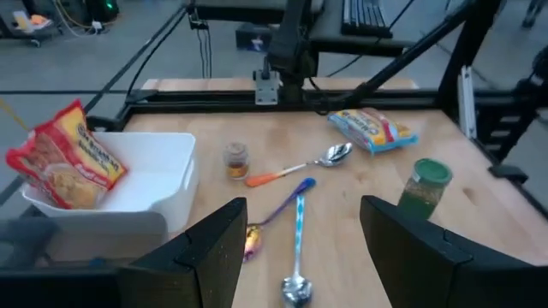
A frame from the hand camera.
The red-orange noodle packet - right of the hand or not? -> nope
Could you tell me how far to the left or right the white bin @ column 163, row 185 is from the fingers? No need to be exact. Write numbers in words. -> left by twenty centimetres
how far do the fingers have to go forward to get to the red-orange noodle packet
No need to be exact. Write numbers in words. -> twenty-five centimetres
